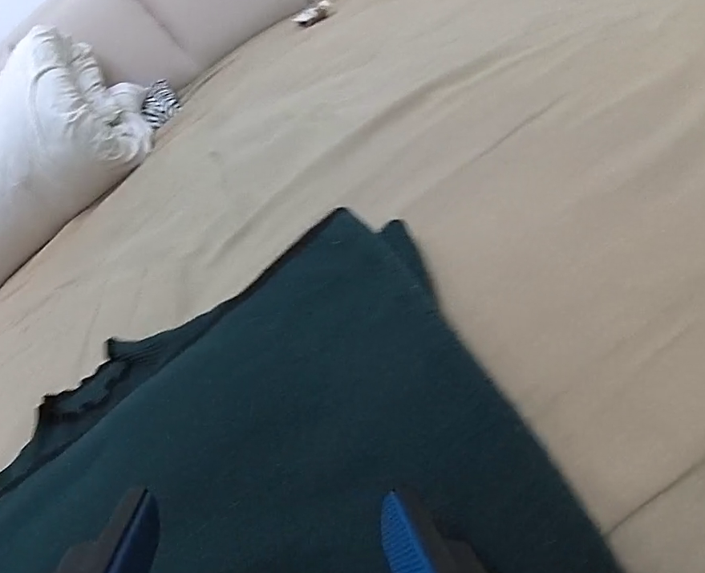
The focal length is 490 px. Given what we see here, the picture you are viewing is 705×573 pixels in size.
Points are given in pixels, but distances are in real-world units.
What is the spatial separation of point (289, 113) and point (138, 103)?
0.891 m

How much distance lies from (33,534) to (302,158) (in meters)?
0.388

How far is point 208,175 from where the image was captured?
0.607 meters

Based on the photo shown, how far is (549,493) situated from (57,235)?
1155 mm

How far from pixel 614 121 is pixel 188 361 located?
0.298 m

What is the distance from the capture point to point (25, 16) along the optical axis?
1324mm

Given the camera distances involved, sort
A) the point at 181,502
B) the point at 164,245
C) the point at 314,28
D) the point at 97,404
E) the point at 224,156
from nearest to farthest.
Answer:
the point at 181,502, the point at 97,404, the point at 164,245, the point at 224,156, the point at 314,28

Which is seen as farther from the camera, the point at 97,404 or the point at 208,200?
the point at 208,200

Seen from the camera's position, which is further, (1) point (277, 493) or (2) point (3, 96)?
(2) point (3, 96)

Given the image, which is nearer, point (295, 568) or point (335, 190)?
point (295, 568)

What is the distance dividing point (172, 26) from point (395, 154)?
1447 millimetres

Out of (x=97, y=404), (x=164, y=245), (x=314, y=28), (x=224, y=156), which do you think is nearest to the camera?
(x=97, y=404)

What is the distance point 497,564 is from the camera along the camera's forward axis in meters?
0.121

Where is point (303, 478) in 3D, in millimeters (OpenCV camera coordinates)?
(-18, 73, 179)

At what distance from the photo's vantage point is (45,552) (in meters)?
0.214

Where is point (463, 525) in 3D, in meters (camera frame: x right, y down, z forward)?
(0.036, 0.070, 0.136)

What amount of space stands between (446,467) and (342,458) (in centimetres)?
4.2

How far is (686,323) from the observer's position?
0.154 meters

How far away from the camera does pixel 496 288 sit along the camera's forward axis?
214 mm

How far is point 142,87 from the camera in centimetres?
135.6

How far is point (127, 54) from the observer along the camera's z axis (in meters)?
1.417

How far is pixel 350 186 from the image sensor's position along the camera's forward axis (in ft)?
1.208

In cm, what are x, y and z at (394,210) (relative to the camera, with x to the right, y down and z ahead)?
(2.7, -4.8, 31.0)
